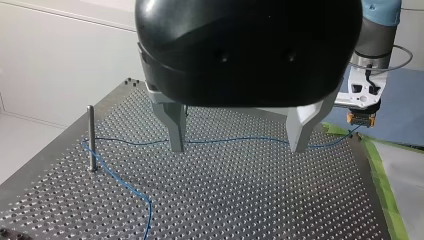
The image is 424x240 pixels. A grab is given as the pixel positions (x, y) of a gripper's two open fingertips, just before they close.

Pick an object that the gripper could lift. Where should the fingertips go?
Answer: [[75, 119], [105, 119]]

